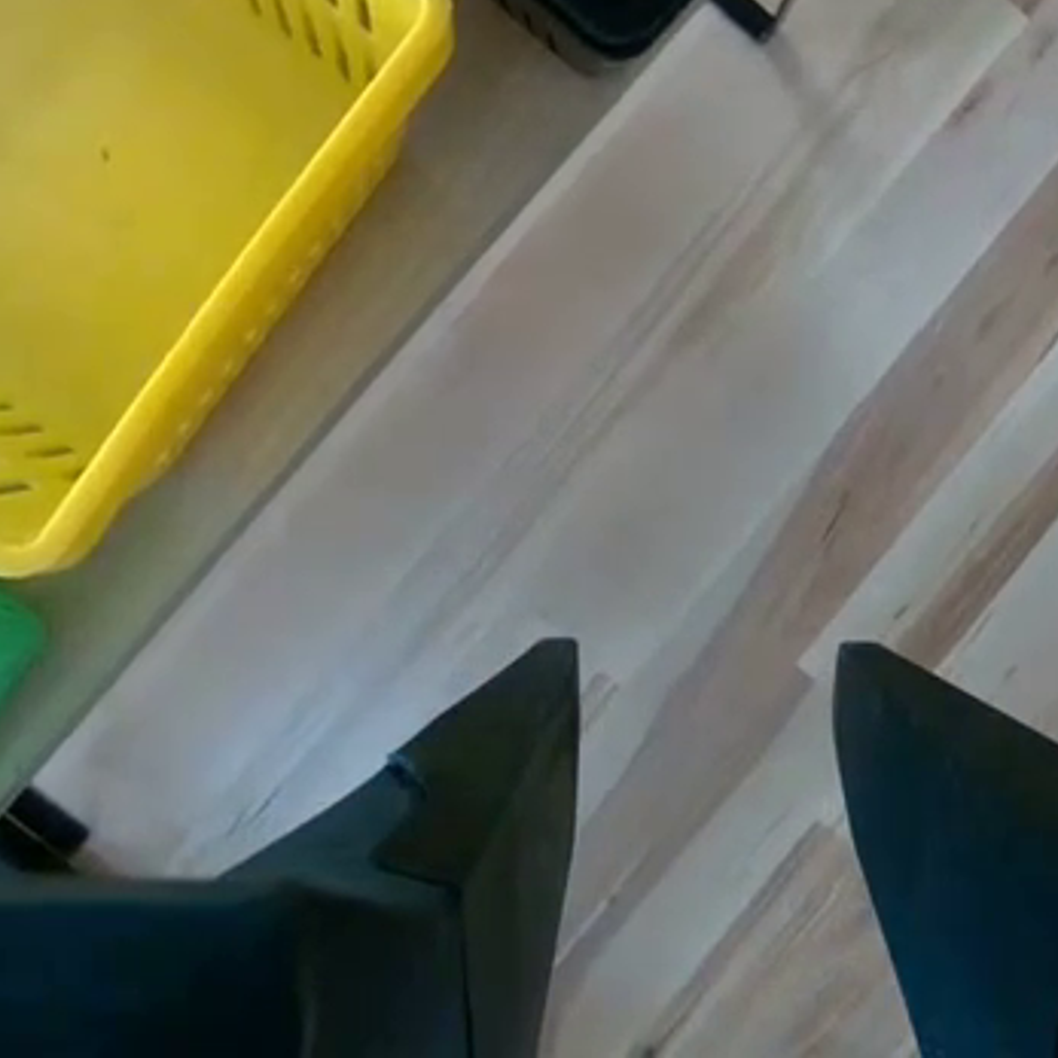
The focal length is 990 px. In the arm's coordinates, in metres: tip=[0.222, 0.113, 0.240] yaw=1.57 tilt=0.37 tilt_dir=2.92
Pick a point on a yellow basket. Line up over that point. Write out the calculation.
Yellow basket: pixel (22, 163)
Where the gripper would land: (607, 581)
Gap right in the image ≈ -0.133 m
Gap up in the image ≈ 0.098 m
Image right, in the arm's axes = (cos(yaw), sin(yaw)) = (cos(1.57), sin(1.57)) = (0.001, 1.000)
Image up, in the arm's axes = (-sin(yaw), cos(yaw)) = (-1.000, 0.001)
Move = gap right * image right + gap up * image up = -0.133 * (0.001, 1.000) + 0.098 * (-1.000, 0.001) = (-0.098, -0.133) m
Goal = tip + move = (0.222, 0.113) + (-0.098, -0.133) = (0.124, -0.020) m
Length of the move = sqrt((-0.098)^2 + (-0.133)^2) = 0.165 m
Already lined up (within 0.02 m)? 0.165 >= 0.02, so no
